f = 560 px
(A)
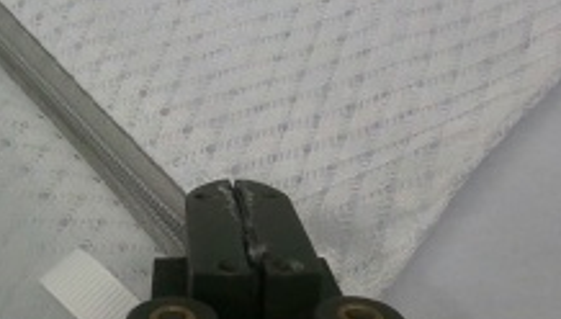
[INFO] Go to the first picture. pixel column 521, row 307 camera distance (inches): 4.3
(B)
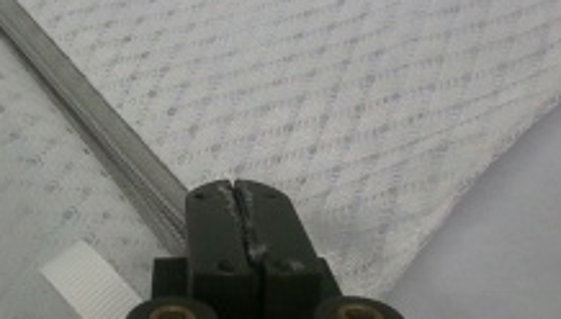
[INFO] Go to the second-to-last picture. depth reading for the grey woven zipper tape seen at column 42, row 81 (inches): 4.8
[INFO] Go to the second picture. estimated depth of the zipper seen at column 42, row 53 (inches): 5.4
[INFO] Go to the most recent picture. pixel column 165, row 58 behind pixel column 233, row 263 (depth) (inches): 2.4
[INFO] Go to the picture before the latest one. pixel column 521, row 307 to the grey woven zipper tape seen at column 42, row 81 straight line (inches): 4.3
